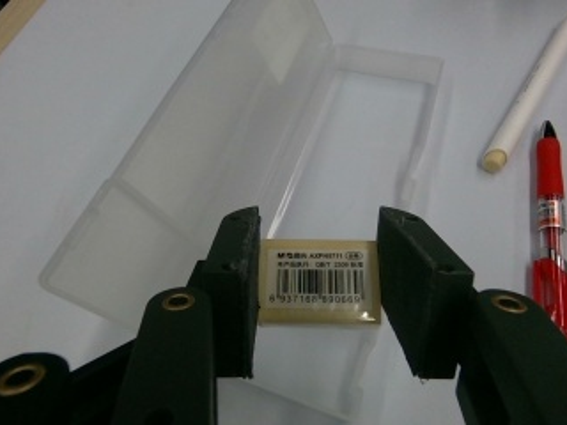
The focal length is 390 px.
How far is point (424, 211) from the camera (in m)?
0.208
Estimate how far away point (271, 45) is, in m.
0.206
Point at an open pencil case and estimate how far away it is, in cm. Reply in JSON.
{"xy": [264, 169], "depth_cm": 21.7}
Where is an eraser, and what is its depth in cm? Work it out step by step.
Pixel: (321, 285)
Edge pixels: (319, 239), (319, 323)
Span in the image = 323 - 239 = 84 px
True span ≈ 2.0 cm
Depth = focal length · true span / span in the image = 390 · 2.0 / 84 = 9.3 cm
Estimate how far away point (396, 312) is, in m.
0.085
